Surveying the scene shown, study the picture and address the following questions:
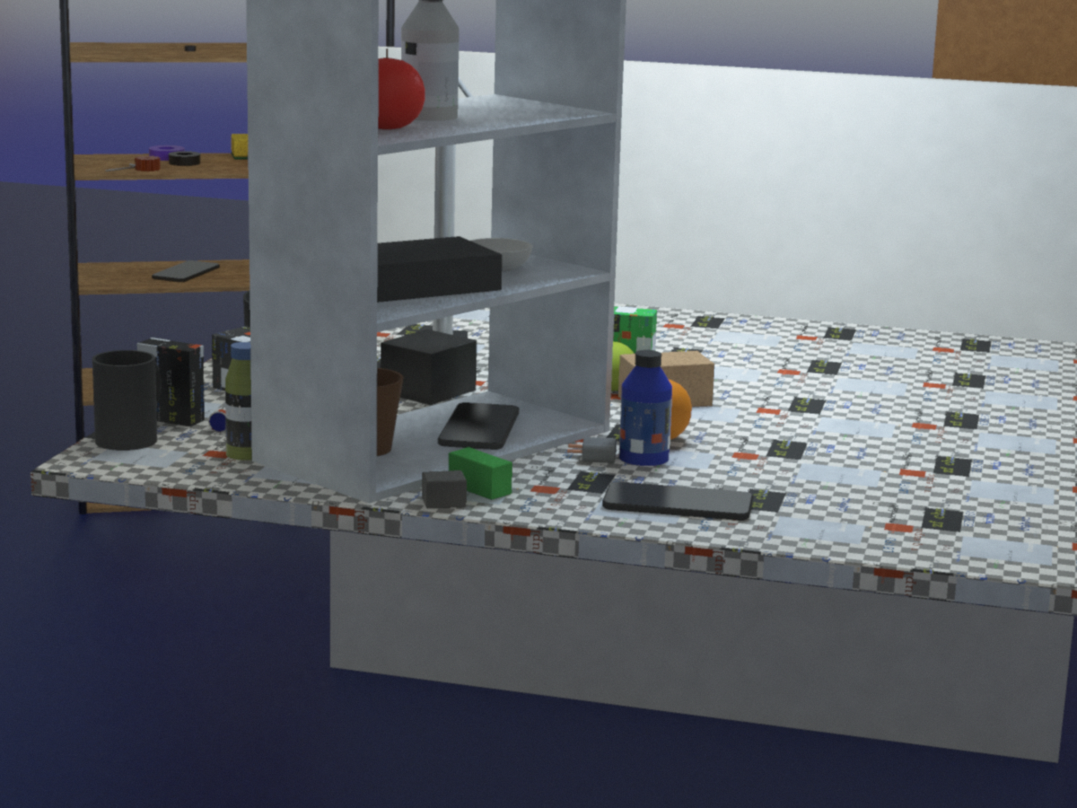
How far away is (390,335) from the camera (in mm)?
2840

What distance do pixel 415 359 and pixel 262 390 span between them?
1.009ft

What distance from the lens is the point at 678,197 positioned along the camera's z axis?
9.813 feet

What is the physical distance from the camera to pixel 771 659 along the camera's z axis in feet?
10.338

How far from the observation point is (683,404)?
237.2cm

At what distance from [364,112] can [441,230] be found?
0.668 metres

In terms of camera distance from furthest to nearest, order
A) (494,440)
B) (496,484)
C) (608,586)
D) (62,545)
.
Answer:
(62,545) > (608,586) > (494,440) > (496,484)

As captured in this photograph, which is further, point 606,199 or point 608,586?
point 608,586

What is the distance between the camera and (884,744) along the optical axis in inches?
123.03

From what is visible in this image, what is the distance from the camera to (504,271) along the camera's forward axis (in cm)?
236.5

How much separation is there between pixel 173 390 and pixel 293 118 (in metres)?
0.429

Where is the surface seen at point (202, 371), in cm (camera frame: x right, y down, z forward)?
(-39.6, -3.9, 241.0)

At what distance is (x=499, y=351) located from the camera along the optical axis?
252.5 centimetres

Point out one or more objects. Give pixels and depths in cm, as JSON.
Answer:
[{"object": "bottle", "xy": [239, 403], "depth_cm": 227.3}, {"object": "block", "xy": [443, 489], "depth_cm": 214.8}]

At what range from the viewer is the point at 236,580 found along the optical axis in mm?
3702

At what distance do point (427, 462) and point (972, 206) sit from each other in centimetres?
102.2

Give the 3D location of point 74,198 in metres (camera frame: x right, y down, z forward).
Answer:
(-0.872, -0.385, 3.839)

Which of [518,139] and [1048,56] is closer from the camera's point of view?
[518,139]
